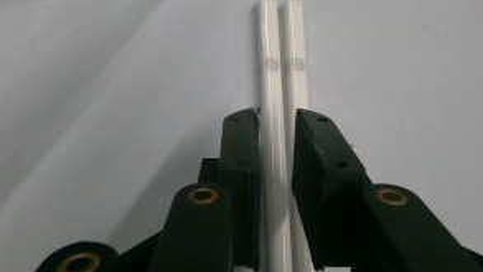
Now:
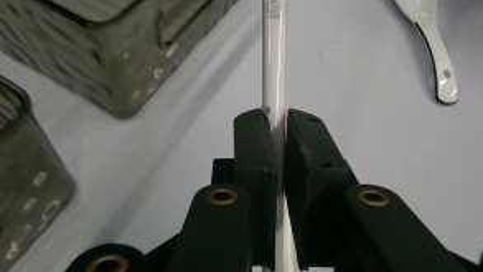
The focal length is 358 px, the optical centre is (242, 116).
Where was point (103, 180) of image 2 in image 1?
[24, 74]
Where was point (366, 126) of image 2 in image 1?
[412, 11]
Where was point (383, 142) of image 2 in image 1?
[435, 33]
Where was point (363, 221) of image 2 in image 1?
on the gripper
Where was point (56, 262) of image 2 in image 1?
out of view
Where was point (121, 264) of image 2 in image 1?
on the gripper
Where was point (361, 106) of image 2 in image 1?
out of view
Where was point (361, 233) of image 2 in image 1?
on the gripper
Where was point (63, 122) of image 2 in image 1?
out of view
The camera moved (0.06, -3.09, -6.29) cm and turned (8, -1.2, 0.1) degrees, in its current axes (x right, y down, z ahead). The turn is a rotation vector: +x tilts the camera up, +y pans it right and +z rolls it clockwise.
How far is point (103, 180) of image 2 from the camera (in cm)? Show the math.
In image 1: (24, 74)
Lens distortion: small
With the camera's turn undone = (24, 74) rotated by (-8, 1.2, -0.1) degrees = (35, 125)
Parallax in x = 35 - 103 = -68 px
Pixels from centre = 35 - 242 = -207 px
Depth = (focal length * move right - pixels from centre * move ahead) / parallax = (358 * 0.06 - (-207) * (-6.29)) / (-68) = (21.48 - 1302.03) / (-68) = -1280.55 / (-68) = 18.8 cm
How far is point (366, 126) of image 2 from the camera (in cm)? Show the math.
In image 1: (412, 11)
Lens distortion: small
With the camera's turn undone = (412, 11) rotated by (-8, 1.2, -0.1) degrees = (416, 62)
Parallax in y = 62 - 126 = -64 px
Pixels from centre = 62 - 116 = -54 px
Depth = (focal length * move down - pixels from centre * move ahead) / parallax = (358 * (-3.09) - (-54) * (-6.29)) / (-64) = (-1106.22 - 339.66) / (-64) = -1445.88 / (-64) = 22.6 cm
